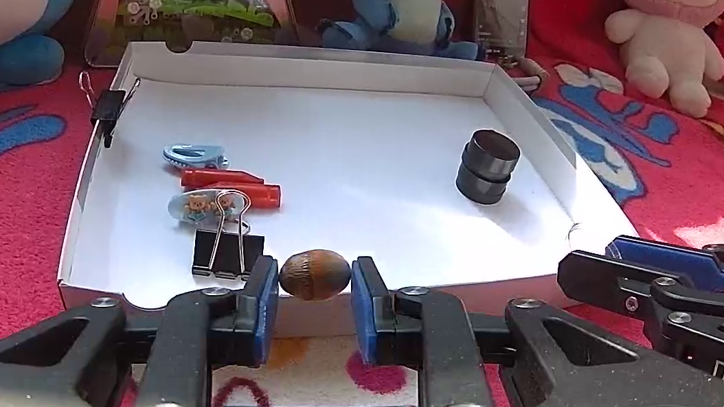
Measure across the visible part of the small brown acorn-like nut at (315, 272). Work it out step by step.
Real size ≈ 1.5 cm
Edge pixels: (315, 249), (315, 300)
Size in pixels = 300 - 249 = 51 px
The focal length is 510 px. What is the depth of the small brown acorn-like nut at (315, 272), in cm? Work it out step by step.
Depth = focal length · real size / size in pixels = 510 · 1.5 / 51 = 15.0 cm
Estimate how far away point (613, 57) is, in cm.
54.1
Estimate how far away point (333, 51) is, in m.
0.385
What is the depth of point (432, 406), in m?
0.063
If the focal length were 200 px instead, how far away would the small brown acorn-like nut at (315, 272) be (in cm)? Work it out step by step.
Depth = focal length · real size / size in pixels = 200 · 1.5 / 51 = 5.9 cm
